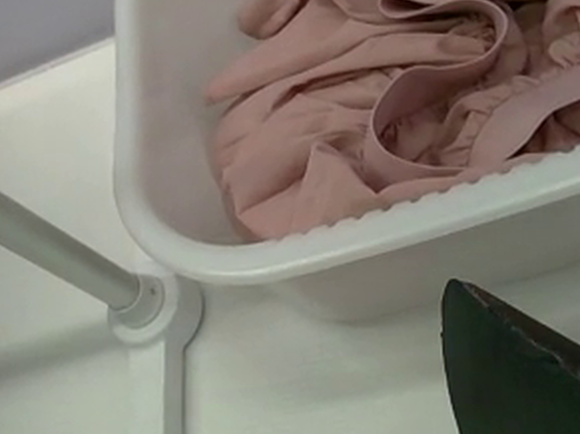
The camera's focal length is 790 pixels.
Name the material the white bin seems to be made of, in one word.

Plastic

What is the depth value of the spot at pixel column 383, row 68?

39.7 centimetres

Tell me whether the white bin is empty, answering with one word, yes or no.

No

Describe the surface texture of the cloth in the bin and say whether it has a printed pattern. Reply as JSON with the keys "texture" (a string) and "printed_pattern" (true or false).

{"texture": "wrinkled", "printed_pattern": false}

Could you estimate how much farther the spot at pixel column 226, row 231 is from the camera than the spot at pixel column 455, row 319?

27.0 centimetres

